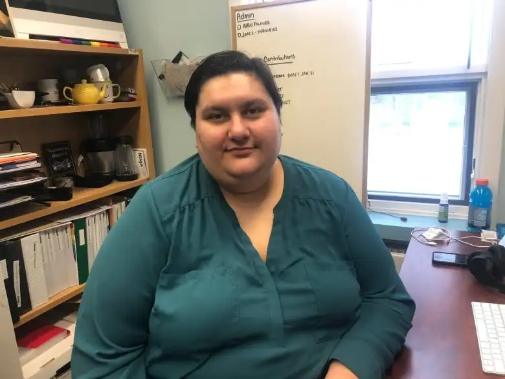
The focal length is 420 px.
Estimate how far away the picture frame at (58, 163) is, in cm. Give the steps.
Endpoints: (54, 141), (62, 177)
True size ≈ 17.5 cm
Size in pixels = √((62 − 54)² + (177 − 141)²) = 37 px
Distance = focal length × true size / size in pixels = 420 × 17.5 / 37 = 198.6 cm
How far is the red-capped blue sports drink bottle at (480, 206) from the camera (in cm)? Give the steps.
Endpoints: (482, 178), (478, 229)
True size ≈ 20.7 cm
Size in pixels = √((482 − 478)² + (229 − 178)²) = 51 px
Distance = focal length × true size / size in pixels = 420 × 20.7 / 51 = 170.5 cm
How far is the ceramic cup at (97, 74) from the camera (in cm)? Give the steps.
Endpoints: (86, 73), (109, 73)
True size ≈ 10.6 cm
Size in pixels = 109 − 86 = 23 px
Distance = focal length × true size / size in pixels = 420 × 10.6 / 23 = 193.6 cm
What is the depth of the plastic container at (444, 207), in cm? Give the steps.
Endpoints: (444, 192), (442, 222)
True size ≈ 13.4 cm
Size in pixels = √((444 − 442)² + (222 − 192)²) = 30 px
Distance = focal length × true size / size in pixels = 420 × 13.4 / 30 = 187.6 cm
